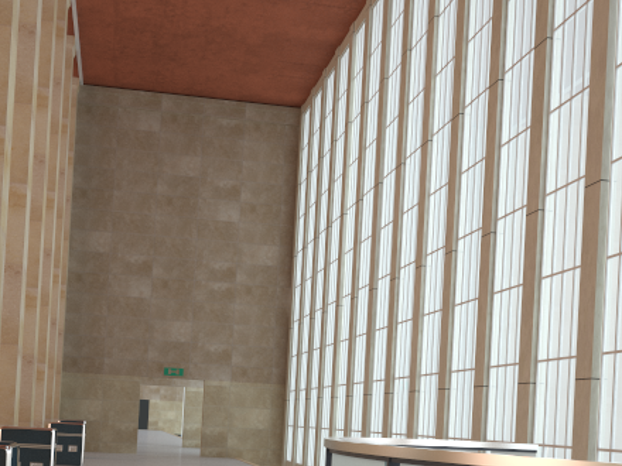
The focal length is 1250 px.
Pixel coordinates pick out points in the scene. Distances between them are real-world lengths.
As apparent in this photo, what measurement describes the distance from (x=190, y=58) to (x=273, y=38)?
520 centimetres

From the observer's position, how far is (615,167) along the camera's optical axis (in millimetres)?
21774

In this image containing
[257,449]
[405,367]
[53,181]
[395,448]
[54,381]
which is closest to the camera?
[395,448]

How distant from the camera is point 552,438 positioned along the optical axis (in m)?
23.6

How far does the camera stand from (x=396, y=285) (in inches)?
1499

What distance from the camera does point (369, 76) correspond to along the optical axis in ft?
150

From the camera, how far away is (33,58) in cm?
3367

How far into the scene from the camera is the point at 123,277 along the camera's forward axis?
6063cm

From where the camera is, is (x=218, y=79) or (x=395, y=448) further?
(x=218, y=79)

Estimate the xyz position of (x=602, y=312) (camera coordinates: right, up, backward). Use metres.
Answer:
(5.11, -1.38, -21.66)

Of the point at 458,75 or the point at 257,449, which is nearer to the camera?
the point at 458,75

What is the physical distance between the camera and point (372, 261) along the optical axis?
41908 mm

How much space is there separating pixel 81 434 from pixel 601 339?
20712mm

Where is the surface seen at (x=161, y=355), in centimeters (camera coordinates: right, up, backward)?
(-713, -587, -6036)

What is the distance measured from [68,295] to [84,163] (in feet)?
20.8

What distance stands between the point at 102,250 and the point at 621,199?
42114 mm

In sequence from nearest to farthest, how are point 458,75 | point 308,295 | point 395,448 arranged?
point 395,448, point 458,75, point 308,295

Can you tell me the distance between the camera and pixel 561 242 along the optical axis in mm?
24125

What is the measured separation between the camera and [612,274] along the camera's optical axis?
2140cm

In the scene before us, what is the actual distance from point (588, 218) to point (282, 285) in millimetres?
39958

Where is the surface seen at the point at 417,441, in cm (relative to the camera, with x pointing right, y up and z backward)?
(139, -272, -1618)

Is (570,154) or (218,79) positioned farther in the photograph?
(218,79)

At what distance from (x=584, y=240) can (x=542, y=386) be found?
3.48m
